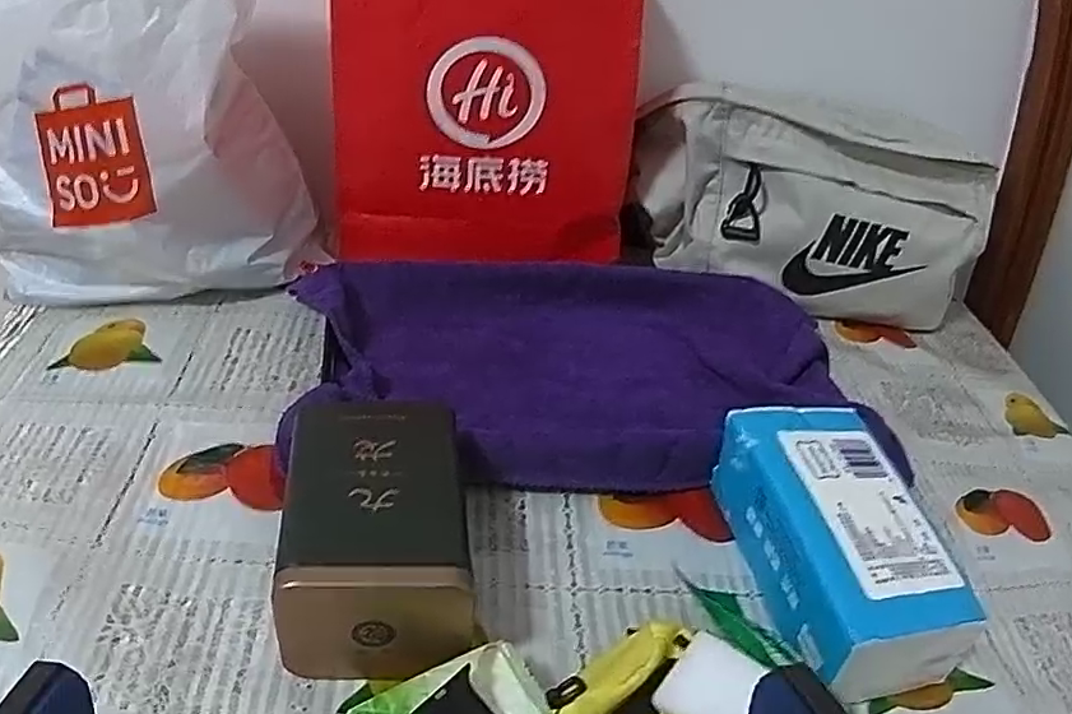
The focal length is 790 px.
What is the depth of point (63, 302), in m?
0.572
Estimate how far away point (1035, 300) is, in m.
0.673
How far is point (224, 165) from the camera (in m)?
0.500
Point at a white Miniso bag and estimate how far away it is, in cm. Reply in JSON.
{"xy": [119, 123], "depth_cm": 45.8}
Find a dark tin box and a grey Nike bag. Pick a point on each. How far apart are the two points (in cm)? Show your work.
Dark tin box: pixel (374, 543), depth ≈ 31.1 cm
Grey Nike bag: pixel (820, 225), depth ≈ 55.7 cm
Difference across the image ≈ 40.3 cm
Depth difference = 55.7 - 31.1 = 24.6 cm
Total distance = sqrt(difference across the image^2 + depth difference^2) = sqrt(40.3^2 + 24.6^2) = 47.2 cm
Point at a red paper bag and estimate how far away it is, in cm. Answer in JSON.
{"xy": [482, 97], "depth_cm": 53.1}
